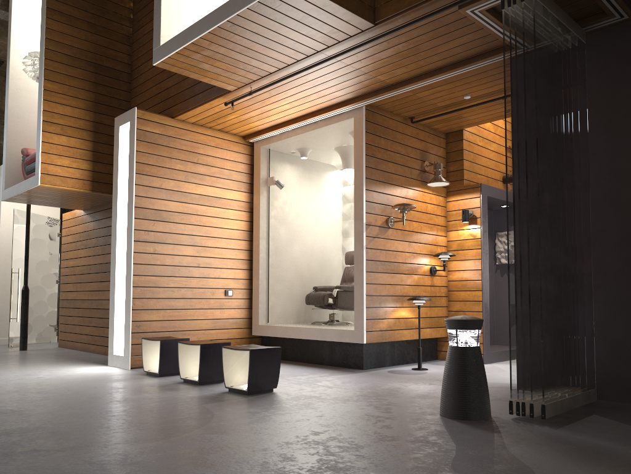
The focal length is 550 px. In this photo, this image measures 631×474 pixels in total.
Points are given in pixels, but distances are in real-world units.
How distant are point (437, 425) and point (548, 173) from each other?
1892 mm

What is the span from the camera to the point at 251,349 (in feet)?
15.0

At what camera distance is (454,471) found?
2.58 m

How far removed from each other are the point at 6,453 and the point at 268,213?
5.13 meters

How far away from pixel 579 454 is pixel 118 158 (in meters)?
5.91

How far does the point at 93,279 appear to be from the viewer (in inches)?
326

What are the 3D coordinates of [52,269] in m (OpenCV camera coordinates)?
(-4.88, 0.09, 10.11)

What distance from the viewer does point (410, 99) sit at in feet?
20.2

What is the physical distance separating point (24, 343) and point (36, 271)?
1596mm

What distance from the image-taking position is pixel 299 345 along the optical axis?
709 cm

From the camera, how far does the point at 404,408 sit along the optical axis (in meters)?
4.05

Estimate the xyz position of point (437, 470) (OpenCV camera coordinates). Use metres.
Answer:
(0.58, 0.98, 2.58)

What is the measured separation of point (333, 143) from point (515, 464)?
17.8 feet

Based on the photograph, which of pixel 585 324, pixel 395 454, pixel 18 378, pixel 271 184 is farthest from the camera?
pixel 271 184

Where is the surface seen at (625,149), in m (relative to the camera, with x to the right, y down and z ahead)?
(2.50, -0.92, 4.39)

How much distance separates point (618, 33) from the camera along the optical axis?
447 centimetres

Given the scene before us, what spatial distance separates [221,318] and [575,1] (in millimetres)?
5215

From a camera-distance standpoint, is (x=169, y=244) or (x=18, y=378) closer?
(x=18, y=378)

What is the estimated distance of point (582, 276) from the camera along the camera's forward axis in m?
4.17

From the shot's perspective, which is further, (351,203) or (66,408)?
(351,203)

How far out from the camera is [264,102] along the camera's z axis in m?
6.27

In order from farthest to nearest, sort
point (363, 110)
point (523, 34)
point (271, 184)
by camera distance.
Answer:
1. point (271, 184)
2. point (363, 110)
3. point (523, 34)
